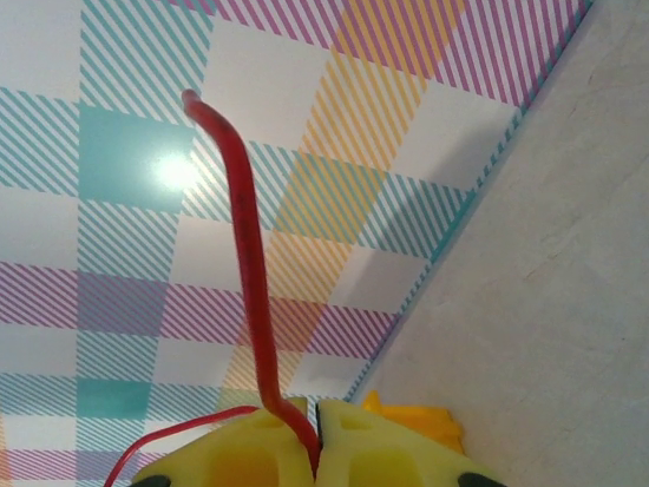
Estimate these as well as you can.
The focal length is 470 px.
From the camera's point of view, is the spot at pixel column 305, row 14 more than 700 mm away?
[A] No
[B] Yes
[A]
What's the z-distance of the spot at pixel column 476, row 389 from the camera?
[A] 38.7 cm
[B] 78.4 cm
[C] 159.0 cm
[A]
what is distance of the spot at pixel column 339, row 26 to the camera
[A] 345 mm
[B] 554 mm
[A]
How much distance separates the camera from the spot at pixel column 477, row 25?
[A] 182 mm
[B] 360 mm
[B]
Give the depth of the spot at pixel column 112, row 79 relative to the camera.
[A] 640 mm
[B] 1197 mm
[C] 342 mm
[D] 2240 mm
[C]
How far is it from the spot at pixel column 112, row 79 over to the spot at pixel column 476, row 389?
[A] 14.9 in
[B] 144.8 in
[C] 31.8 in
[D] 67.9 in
[A]
